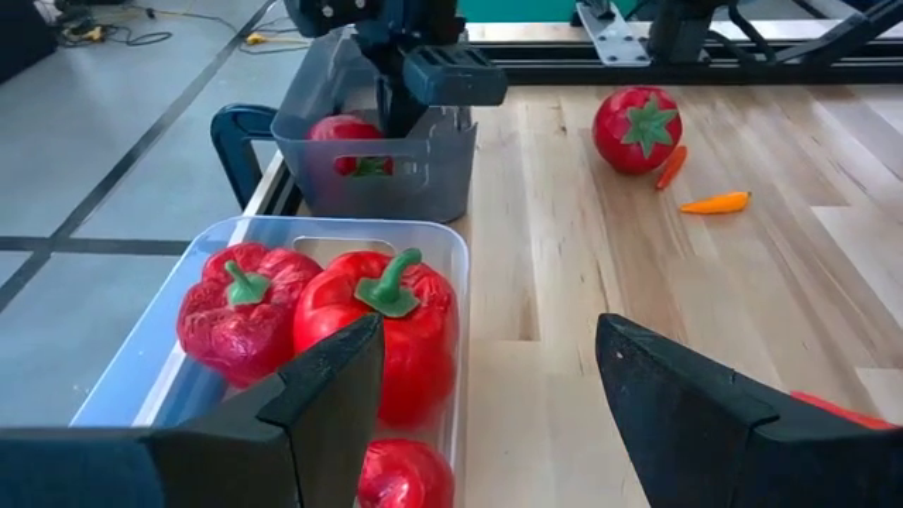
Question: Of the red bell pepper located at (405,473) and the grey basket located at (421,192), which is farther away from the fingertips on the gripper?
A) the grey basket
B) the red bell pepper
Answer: A

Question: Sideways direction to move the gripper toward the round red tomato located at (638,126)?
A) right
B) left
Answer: A

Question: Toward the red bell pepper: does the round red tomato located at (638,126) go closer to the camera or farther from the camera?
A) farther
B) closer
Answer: B

